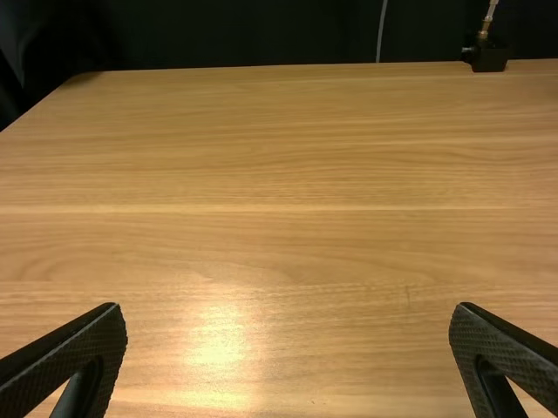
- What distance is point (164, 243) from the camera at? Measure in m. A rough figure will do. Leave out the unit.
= 0.29
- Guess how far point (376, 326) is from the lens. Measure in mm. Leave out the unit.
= 224
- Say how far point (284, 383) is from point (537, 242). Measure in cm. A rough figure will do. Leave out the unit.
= 23
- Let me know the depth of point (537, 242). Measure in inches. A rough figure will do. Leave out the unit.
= 11
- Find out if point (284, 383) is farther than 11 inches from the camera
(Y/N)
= N
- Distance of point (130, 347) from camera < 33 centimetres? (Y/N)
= Y
